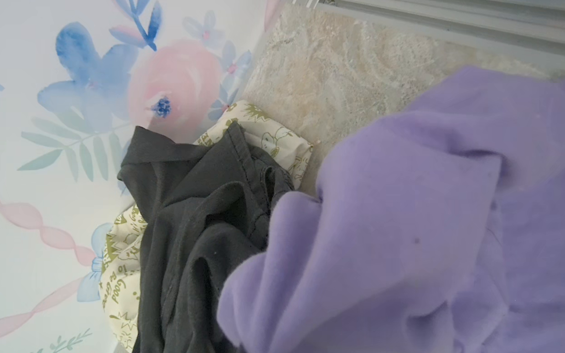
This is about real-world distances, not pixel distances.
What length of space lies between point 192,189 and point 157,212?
4.7 cm

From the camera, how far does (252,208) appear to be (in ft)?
0.923

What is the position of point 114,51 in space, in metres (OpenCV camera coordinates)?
(-0.198, -0.137, 0.348)

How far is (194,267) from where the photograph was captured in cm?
24.9

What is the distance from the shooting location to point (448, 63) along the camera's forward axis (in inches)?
11.27

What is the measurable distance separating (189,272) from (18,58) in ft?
0.885

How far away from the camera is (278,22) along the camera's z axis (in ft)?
1.394

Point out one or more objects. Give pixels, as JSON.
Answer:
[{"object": "cloth", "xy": [510, 240]}]

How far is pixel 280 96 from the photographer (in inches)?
15.72

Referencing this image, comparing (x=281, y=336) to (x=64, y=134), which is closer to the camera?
(x=281, y=336)

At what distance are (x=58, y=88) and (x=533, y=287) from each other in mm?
456

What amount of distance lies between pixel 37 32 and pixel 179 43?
0.151 m

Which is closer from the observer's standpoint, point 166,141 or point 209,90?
point 166,141

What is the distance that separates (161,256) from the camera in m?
0.289

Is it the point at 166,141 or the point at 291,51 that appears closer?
the point at 166,141

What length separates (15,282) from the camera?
38.8 cm

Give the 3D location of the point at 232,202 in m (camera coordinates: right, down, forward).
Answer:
(-0.050, 0.024, 0.298)

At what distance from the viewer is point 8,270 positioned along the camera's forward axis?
37.6 centimetres
